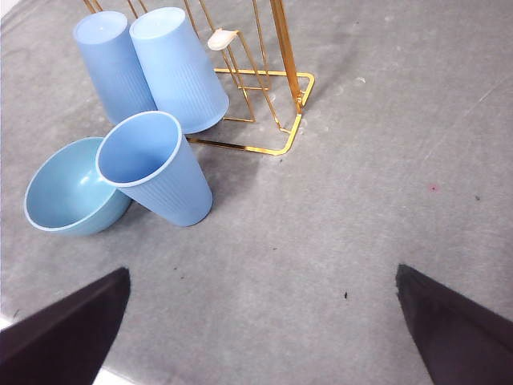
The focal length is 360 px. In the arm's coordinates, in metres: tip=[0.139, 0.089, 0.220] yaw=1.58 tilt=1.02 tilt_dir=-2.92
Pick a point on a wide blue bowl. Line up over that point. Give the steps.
Wide blue bowl: at (70, 200)
Where the gripper would land: (343, 375)
Offset right in the picture ≈ -0.292 m
Offset up in the picture ≈ 0.190 m
Picture right, in the arm's axes = (cos(yaw), sin(yaw)) = (cos(1.58), sin(1.58)) = (-0.009, 1.000)
Picture up, in the arm's axes = (-sin(yaw), cos(yaw)) = (-1.000, -0.009)
Move = offset right × picture right + offset up × picture up = -0.292 × (-0.009, 1.000) + 0.190 × (-1.000, -0.009) = (-0.187, -0.294) m
Goal = tip + move = (0.139, 0.089) + (-0.187, -0.294) = (-0.048, -0.205) m
Length of the move = √((-0.187)² + (-0.294)²) = 0.348 m
Lined up before the move (within 0.02 m)? 0.348 ≥ 0.02, so no
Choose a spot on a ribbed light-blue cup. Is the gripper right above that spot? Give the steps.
Ribbed light-blue cup: at (186, 87)
Where the gripper would land: (343, 375)
Offset right in the picture ≈ -0.114 m
Offset up in the picture ≈ 0.250 m
Picture right, in the arm's axes = (cos(yaw), sin(yaw)) = (cos(1.58), sin(1.58)) = (-0.009, 1.000)
Picture up, in the arm's axes = (-sin(yaw), cos(yaw)) = (-1.000, -0.009)
Move = offset right × picture right + offset up × picture up = -0.114 × (-0.009, 1.000) + 0.250 × (-1.000, -0.009) = (-0.249, -0.116) m
Goal = tip + move = (0.139, 0.089) + (-0.249, -0.116) = (-0.110, -0.027) m
Length of the move = √((-0.249)² + (-0.116)²) = 0.275 m
Lined up (within 0.02 m)? 0.275 ≥ 0.02, so no
